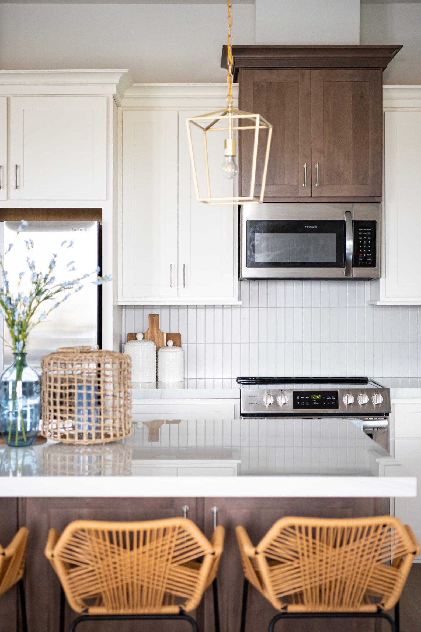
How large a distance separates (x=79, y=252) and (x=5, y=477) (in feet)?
5.61

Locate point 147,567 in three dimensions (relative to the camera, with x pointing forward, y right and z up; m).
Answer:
(1.40, -0.16, -0.62)

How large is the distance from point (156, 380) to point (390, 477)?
6.92 feet

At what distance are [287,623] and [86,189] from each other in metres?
2.30

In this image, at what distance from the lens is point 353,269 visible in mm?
3189

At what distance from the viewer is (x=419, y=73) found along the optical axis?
11.8 feet

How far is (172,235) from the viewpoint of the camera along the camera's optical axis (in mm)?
3260

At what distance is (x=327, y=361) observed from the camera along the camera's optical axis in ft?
11.8

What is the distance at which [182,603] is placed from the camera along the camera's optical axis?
5.43 ft

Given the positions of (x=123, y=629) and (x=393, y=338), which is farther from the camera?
(x=393, y=338)

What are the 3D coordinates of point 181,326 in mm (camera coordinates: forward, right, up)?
(3579, -181, -67)

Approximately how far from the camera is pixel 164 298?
327cm

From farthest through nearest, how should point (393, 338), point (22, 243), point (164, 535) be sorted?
point (393, 338)
point (22, 243)
point (164, 535)

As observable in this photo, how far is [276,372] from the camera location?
3593 mm

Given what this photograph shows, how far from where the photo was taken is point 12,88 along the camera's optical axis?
10.0 feet

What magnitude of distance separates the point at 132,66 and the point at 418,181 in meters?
1.88

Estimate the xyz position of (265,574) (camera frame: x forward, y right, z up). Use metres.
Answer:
(1.40, 0.14, -0.64)

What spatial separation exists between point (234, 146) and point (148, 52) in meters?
2.30

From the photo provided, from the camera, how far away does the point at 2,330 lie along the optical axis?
2918mm

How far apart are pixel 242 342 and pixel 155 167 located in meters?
1.19

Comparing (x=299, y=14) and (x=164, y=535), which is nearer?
(x=164, y=535)

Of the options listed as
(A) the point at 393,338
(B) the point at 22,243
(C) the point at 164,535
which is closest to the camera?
(C) the point at 164,535
